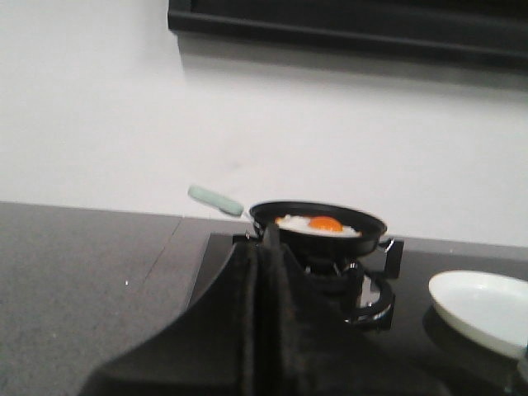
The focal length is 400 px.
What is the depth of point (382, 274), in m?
0.512
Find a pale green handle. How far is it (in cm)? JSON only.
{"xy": [208, 197], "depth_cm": 42.8}
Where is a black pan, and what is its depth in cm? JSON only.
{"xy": [303, 243], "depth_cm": 41.9}
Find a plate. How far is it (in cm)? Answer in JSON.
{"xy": [483, 304], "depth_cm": 48.1}
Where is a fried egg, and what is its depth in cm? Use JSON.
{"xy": [323, 226], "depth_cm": 49.1}
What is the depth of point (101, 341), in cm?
35.6
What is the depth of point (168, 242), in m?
0.620
